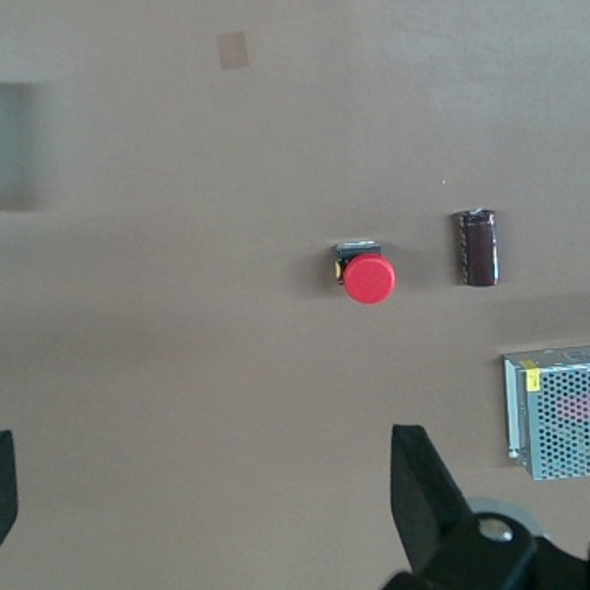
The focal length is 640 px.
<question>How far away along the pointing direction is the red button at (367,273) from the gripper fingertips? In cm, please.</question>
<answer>31.8 centimeters</answer>
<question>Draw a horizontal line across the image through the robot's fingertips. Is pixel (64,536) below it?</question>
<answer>Yes</answer>
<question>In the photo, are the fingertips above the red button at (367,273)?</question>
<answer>No</answer>
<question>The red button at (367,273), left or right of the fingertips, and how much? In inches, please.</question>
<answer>Right 4.0 inches</answer>
